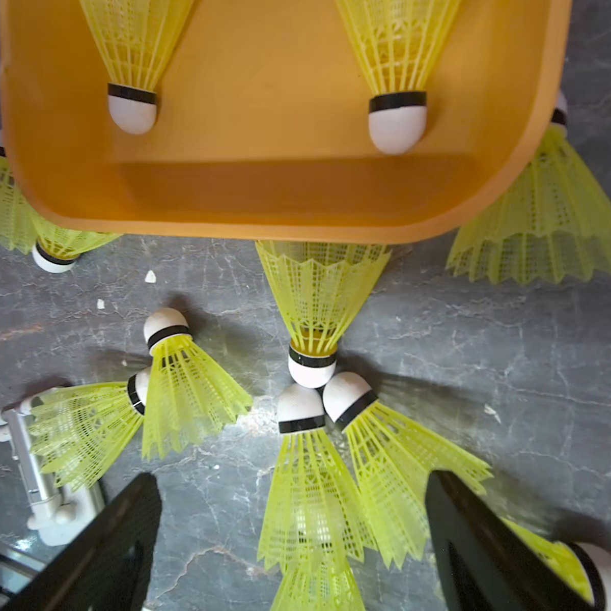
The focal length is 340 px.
How far ahead along the tool axis is the neon yellow-green plastic shuttlecock at pixel 397,450 from the TCP?
a. 0.028 m b. 0.095 m c. 0.051 m d. 0.174 m
Answer:
c
am I lined up on the neon yellow-green plastic shuttlecock at pixel 397,450 to within 0.044 m
a. No b. Yes
Answer:
a
